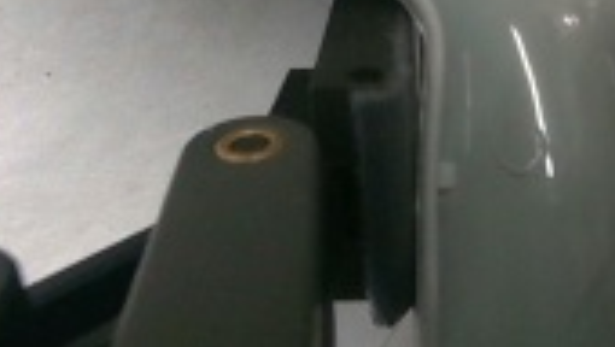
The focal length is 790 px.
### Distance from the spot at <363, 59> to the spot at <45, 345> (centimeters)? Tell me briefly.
Measured point to point, the spot at <45, 345> and the spot at <363, 59> are 4.0 cm apart.

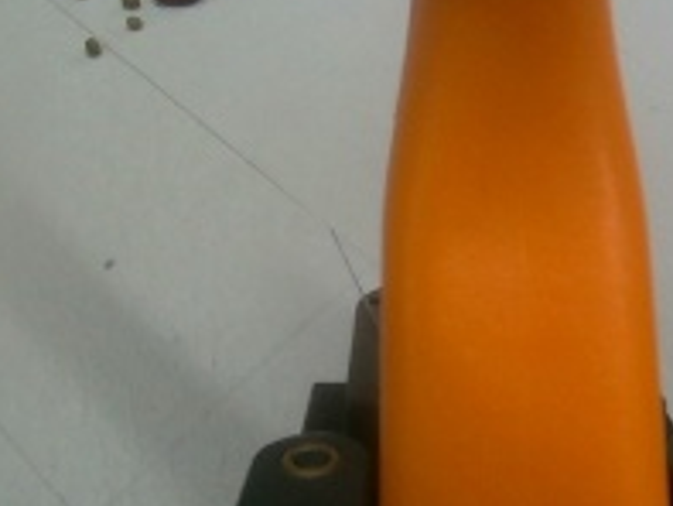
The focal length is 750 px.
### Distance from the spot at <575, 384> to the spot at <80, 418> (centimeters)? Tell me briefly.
Measured point to point, the spot at <80, 418> and the spot at <575, 384> are 14.4 cm apart.

